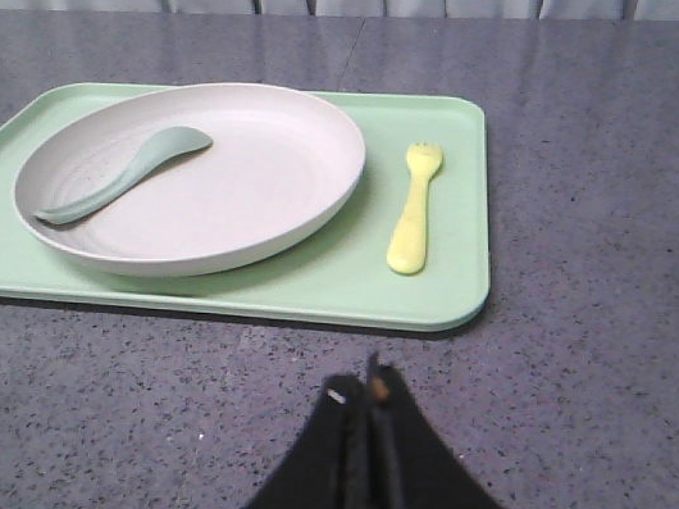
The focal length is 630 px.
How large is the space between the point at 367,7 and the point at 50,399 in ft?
1.85

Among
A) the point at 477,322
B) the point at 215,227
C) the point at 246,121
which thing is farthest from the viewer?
the point at 246,121

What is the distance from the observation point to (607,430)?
27.4 cm

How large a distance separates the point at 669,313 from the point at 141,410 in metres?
0.27

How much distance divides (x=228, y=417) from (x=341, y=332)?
0.07 m

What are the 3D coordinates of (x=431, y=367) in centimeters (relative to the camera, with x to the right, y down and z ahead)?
(4.4, 5.5, 30.6)

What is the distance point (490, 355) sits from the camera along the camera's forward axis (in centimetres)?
31.0

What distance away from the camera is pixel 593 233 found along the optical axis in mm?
382

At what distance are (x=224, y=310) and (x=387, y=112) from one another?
25.9 centimetres

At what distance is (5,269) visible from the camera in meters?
0.38

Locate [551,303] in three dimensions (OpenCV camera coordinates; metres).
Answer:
(0.114, 0.026, 0.337)

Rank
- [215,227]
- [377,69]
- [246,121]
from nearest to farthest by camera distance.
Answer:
[215,227]
[246,121]
[377,69]

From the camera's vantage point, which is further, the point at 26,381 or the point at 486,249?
the point at 486,249

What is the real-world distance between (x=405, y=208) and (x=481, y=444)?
0.561ft

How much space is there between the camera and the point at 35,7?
785mm

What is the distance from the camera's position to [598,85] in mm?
547

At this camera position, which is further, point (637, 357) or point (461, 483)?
point (637, 357)

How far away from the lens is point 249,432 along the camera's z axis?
0.28m

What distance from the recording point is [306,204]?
0.42 meters

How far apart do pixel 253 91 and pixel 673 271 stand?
0.33 metres

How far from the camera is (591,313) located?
32.9cm

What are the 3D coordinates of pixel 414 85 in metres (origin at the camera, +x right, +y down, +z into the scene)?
(0.067, -0.152, 0.564)

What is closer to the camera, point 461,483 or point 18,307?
point 461,483
